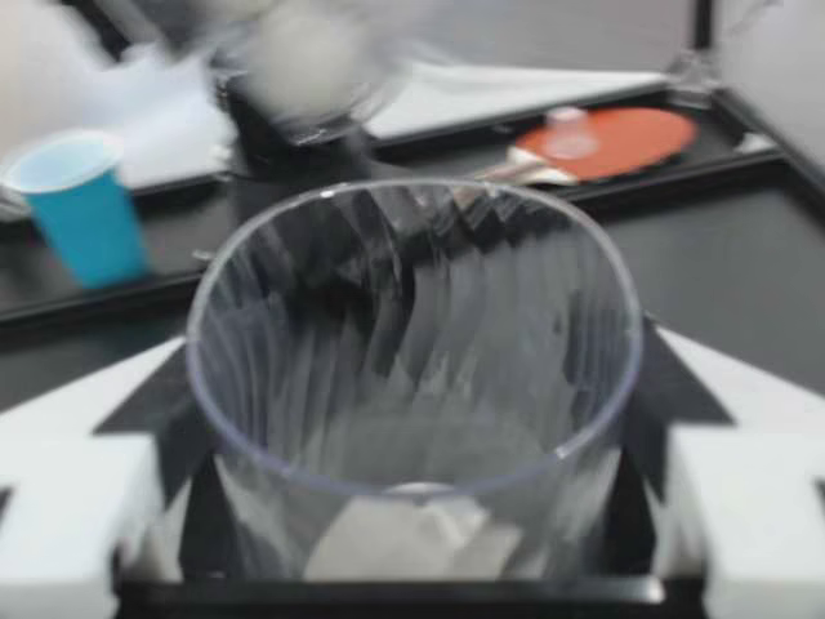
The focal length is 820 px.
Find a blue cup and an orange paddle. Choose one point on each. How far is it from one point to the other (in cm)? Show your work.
Blue cup: pixel (84, 205), depth ≈ 65.7 cm
Orange paddle: pixel (601, 141), depth ≈ 79.3 cm
Difference across the image ≈ 45.3 cm
Depth difference = 79.3 - 65.7 = 13.6 cm
Straight-line distance = sqrt(difference across the image^2 + depth difference^2) = sqrt(45.3^2 + 13.6^2) = 47.3 cm
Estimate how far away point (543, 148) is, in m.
0.803
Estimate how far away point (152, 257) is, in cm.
74.5
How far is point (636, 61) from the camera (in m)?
0.919
